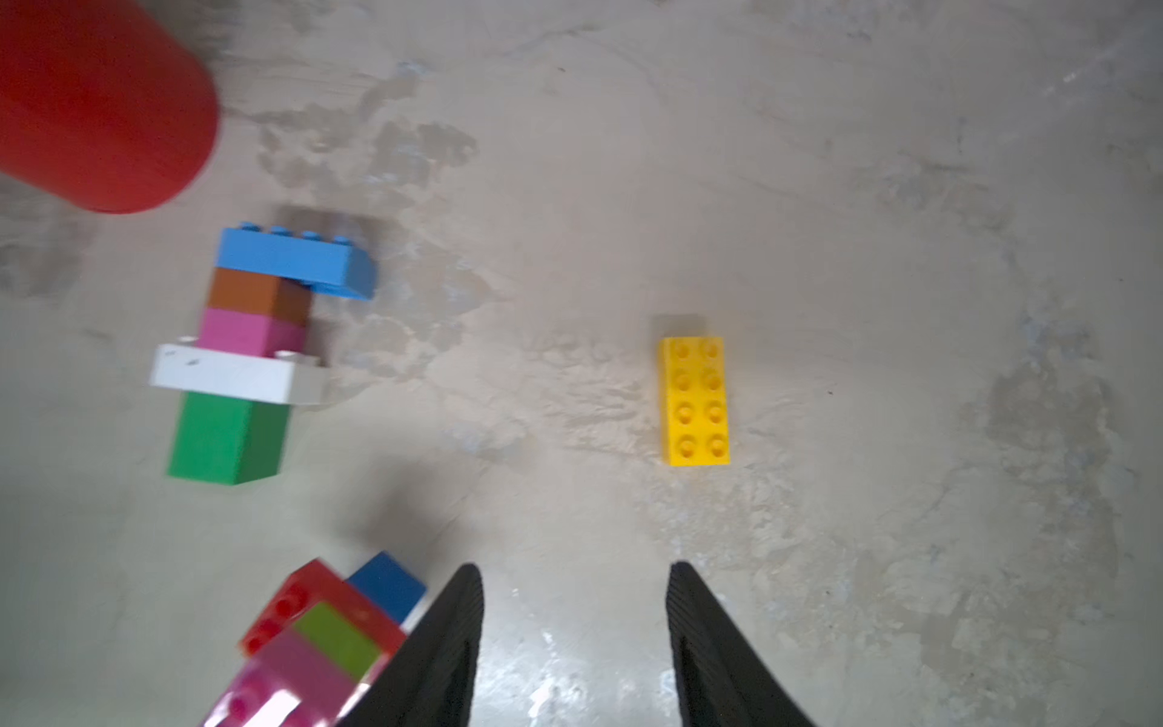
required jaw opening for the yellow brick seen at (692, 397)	1.4 inches.
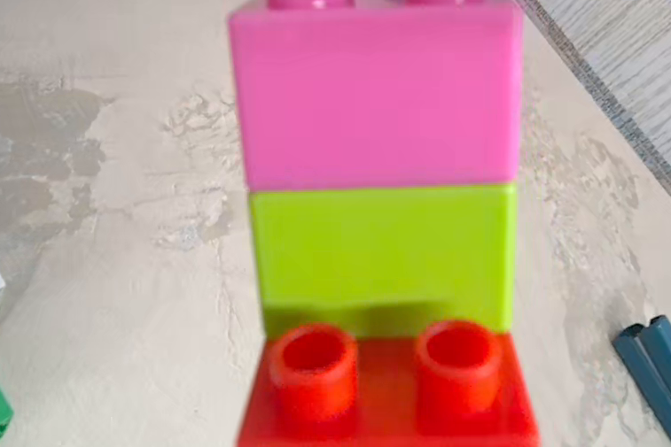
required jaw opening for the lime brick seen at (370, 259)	0.7 inches.
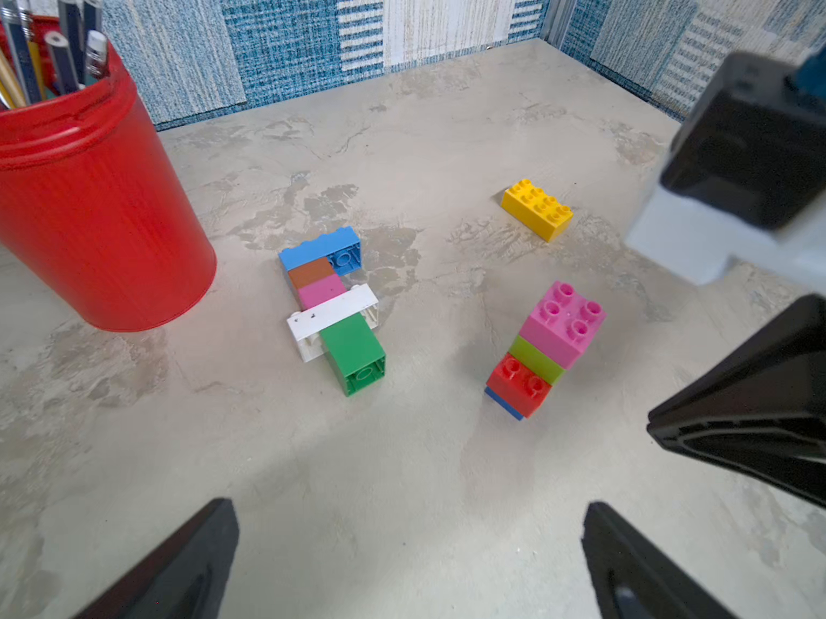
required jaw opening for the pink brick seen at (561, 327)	1.4 inches.
